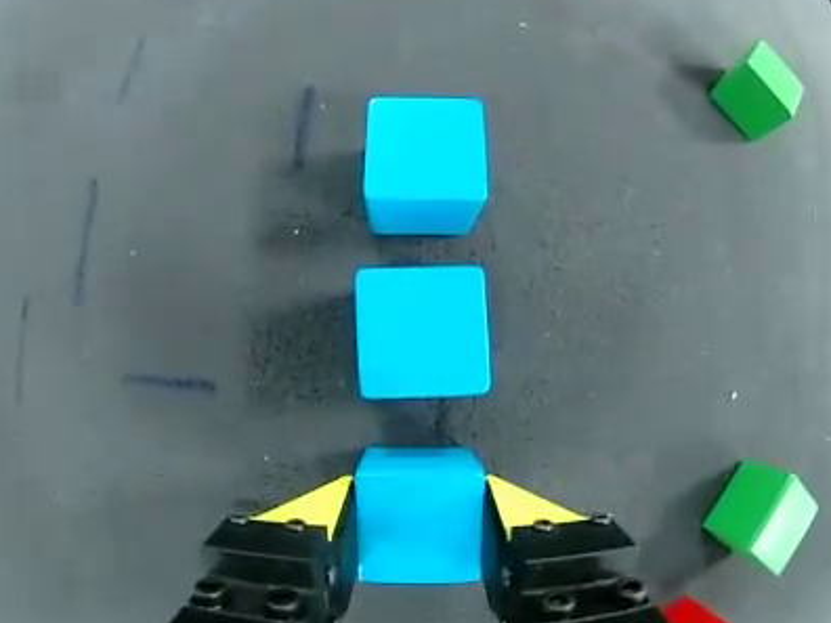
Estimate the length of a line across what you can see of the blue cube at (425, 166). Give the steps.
Real size ≈ 3.0 cm
Edge pixels: (366, 166), (487, 166)
Size in pixels = 487 - 366 = 121 px
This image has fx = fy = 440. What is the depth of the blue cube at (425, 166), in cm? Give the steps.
Distance = focal length · real size / size in pixels = 440 · 3.0 / 121 = 10.9 cm
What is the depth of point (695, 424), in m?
0.13
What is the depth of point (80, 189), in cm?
12.9
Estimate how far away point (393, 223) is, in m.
0.12
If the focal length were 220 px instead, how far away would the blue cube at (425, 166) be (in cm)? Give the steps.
Distance = focal length · real size / size in pixels = 220 · 3.0 / 121 = 5.5 cm
